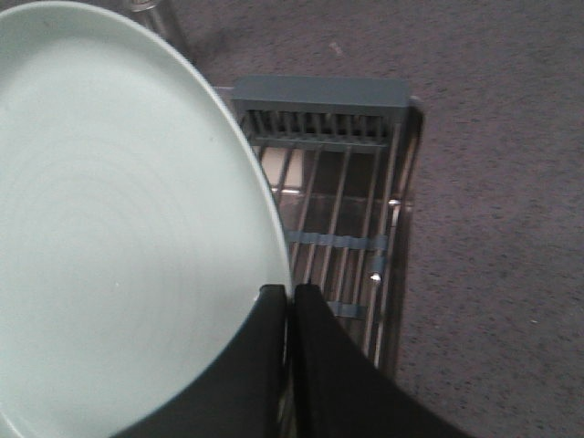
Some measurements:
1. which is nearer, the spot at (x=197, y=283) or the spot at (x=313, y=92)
the spot at (x=197, y=283)
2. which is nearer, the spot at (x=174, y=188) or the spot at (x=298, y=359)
the spot at (x=298, y=359)
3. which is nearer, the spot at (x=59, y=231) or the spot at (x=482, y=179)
the spot at (x=59, y=231)
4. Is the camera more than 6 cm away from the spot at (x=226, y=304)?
yes
